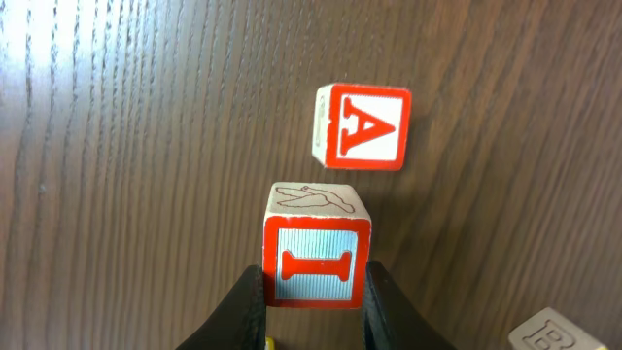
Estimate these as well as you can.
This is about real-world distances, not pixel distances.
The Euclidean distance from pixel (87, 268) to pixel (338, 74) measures 0.141 metres.
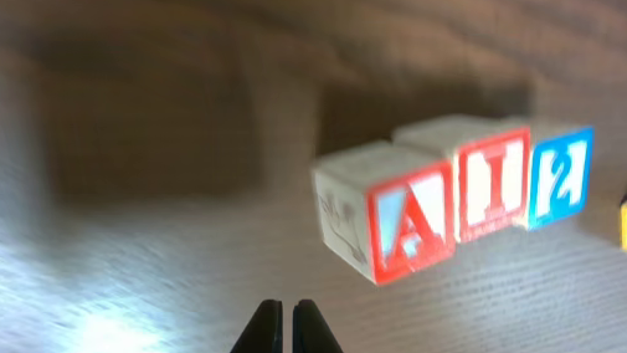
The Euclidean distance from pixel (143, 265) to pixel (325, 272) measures 0.062 metres.
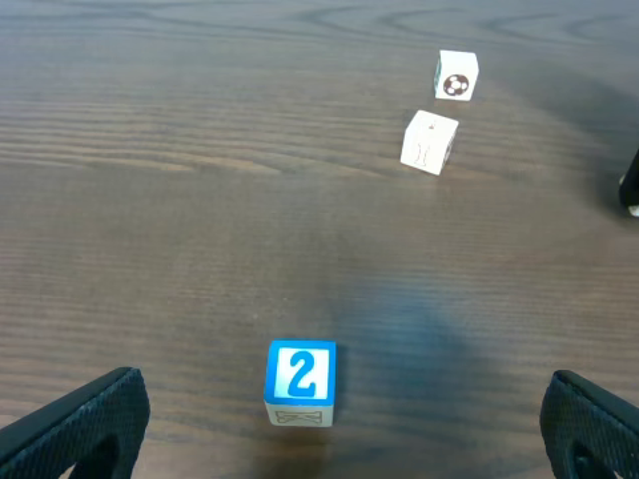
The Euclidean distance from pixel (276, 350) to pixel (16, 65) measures 0.392 metres.
